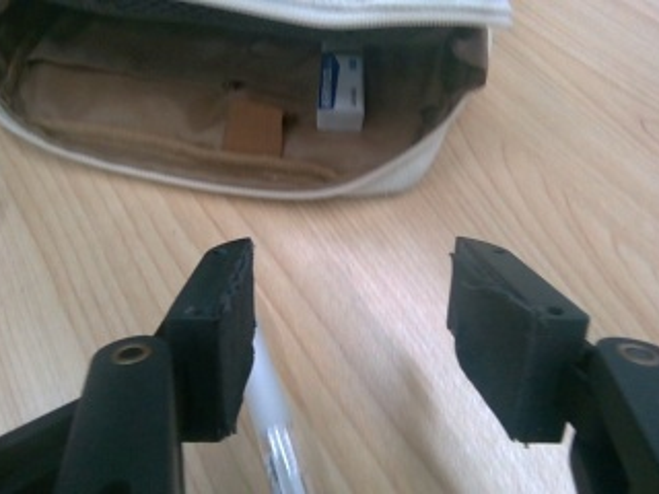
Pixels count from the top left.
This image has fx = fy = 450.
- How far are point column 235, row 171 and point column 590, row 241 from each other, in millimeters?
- ~134 mm
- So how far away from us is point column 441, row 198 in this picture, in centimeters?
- ~17.3 cm
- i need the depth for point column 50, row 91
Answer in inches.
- ~8.1 in
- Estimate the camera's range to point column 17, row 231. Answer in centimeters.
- ~18.0 cm
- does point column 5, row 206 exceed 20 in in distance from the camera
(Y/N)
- N
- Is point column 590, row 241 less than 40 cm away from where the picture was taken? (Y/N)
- Y
